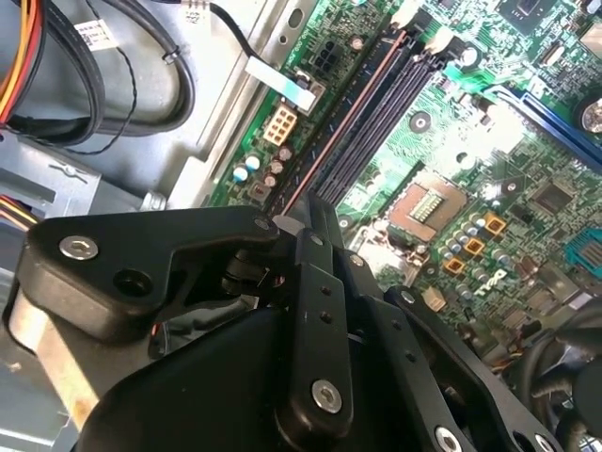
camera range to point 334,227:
142 millimetres
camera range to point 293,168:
204 millimetres
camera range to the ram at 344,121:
173 millimetres
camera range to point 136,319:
65 millimetres
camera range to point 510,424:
79 millimetres
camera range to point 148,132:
209 millimetres
